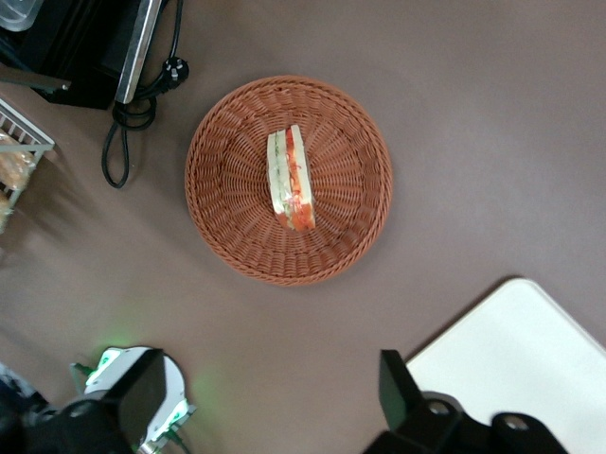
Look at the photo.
Input: Depth reading at pixel (159, 438)?
a) 25.8 inches
b) 14.0 inches
c) 7.6 inches
Output: a) 25.8 inches
Input: Looking at this photo, what's the depth of the tray at (529, 351)?
a) 11.9 inches
b) 22.8 inches
c) 6.2 inches
d) 3.2 inches
Output: b) 22.8 inches
Input: whats closer to the camera the sandwich at (292, 178) or the basket at (221, 223)
a) the sandwich
b) the basket
Output: a) the sandwich
